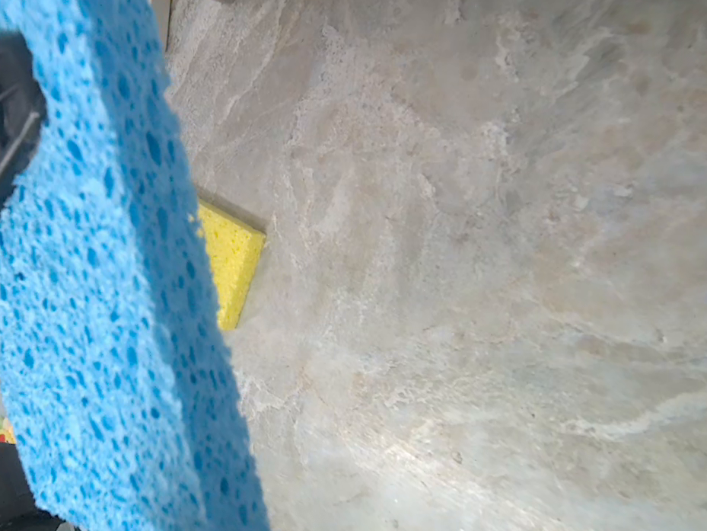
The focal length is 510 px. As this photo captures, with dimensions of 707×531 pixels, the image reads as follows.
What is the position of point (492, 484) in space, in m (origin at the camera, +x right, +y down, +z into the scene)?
(0.071, 0.113, 0.310)

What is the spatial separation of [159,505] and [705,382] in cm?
24.8

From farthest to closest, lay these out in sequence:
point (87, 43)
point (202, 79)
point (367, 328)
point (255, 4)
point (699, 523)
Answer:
point (202, 79), point (255, 4), point (367, 328), point (699, 523), point (87, 43)

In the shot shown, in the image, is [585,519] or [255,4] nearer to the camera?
[585,519]

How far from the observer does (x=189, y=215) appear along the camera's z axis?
3.80 inches

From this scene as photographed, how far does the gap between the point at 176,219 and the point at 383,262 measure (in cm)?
24.9

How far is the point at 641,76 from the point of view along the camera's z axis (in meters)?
0.282

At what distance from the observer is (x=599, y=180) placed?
28.8 cm

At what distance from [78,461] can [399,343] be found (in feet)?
0.782

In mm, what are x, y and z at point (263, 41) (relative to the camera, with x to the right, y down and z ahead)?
(-69, -155, 384)

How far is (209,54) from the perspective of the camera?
41.2 centimetres

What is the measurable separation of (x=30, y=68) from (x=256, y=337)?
31.6 cm

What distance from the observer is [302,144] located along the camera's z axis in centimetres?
36.9

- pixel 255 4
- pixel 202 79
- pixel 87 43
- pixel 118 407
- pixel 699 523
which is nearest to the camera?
pixel 87 43

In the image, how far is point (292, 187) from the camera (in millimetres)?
373

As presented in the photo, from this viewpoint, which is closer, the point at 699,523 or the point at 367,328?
the point at 699,523

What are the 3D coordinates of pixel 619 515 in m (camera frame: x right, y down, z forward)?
(0.117, 0.110, 0.284)

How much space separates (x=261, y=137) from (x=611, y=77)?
207 millimetres

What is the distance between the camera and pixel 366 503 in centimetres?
34.5

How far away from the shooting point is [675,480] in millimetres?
275

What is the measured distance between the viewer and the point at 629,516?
0.282 metres

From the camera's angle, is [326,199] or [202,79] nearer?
[326,199]

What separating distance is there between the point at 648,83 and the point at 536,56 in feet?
0.158
